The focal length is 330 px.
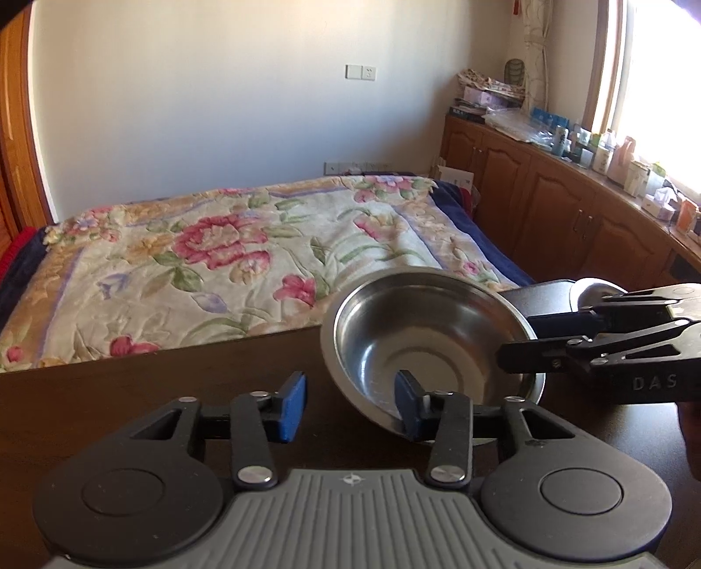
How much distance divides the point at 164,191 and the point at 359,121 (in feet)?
3.939

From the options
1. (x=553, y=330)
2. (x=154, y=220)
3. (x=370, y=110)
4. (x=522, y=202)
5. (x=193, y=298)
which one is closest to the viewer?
(x=553, y=330)

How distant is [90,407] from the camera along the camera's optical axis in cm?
15.5

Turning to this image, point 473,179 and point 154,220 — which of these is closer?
point 154,220

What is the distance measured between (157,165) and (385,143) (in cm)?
135.0

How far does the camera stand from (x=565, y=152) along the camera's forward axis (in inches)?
46.30

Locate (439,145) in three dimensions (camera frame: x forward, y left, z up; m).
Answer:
(1.904, -0.565, 1.036)

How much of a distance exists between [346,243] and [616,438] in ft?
2.457

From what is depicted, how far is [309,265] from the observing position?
0.757 meters

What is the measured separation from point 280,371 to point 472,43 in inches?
88.14

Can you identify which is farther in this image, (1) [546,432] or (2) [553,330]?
(2) [553,330]

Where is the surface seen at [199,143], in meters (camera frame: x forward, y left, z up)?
(1.472, 0.836, 0.869)

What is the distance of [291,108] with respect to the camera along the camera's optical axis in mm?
1515

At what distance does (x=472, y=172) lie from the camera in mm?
1687

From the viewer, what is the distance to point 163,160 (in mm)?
1448

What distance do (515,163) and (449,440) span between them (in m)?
1.652

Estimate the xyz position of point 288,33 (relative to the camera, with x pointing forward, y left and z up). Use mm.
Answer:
(1221, 338, 1400)

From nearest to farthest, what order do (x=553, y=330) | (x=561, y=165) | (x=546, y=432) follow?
(x=546, y=432), (x=553, y=330), (x=561, y=165)

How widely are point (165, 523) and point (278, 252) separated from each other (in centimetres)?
77.5

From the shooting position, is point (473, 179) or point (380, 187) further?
point (473, 179)

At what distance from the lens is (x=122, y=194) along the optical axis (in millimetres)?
1460

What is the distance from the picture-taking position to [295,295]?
674 mm

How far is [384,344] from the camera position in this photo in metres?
0.198
